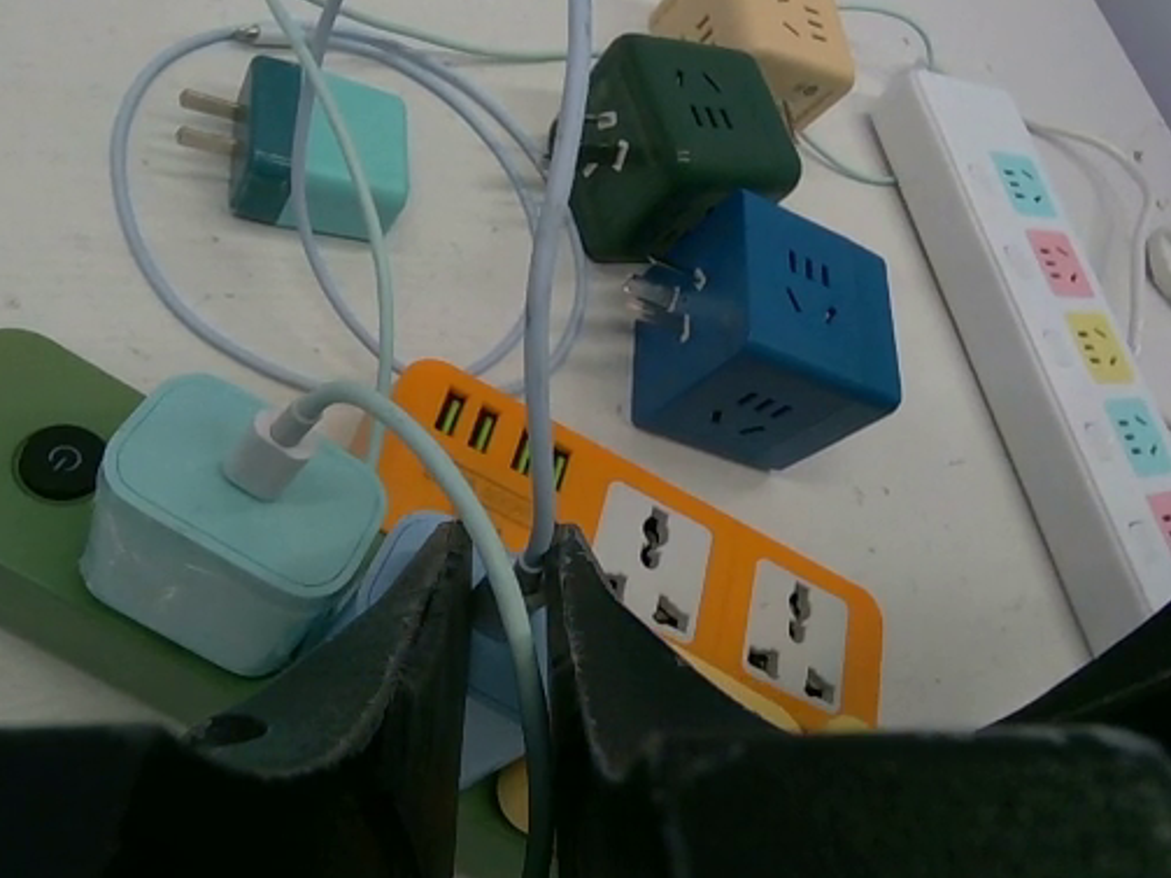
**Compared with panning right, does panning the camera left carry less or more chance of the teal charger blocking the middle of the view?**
more

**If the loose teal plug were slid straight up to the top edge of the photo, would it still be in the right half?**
no

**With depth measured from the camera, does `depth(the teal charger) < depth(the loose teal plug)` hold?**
yes

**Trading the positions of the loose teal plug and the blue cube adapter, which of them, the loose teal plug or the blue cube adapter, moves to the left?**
the blue cube adapter

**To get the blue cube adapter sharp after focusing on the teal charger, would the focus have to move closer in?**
no

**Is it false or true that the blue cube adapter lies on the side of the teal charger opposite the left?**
true

